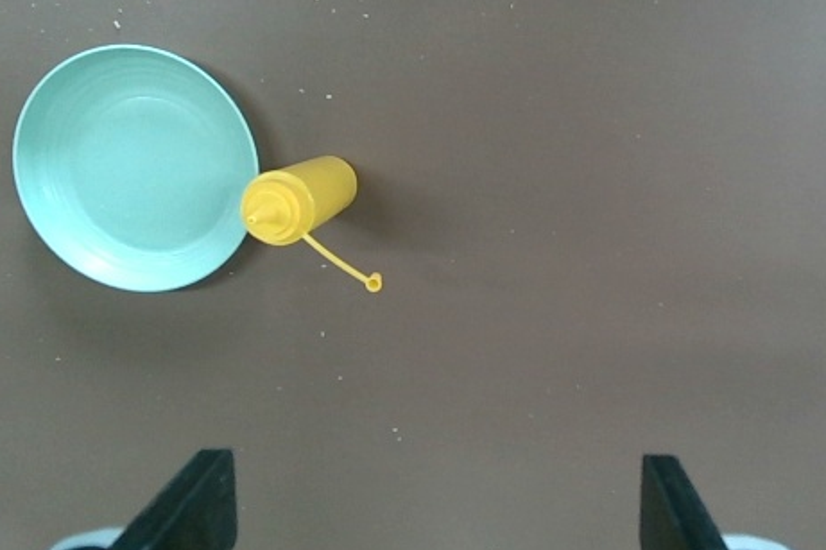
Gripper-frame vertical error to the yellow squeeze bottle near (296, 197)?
You'd move 0.04 m up.
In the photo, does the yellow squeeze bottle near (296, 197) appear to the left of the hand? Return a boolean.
true
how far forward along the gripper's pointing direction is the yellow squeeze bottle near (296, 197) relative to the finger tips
Something like 0.27 m.
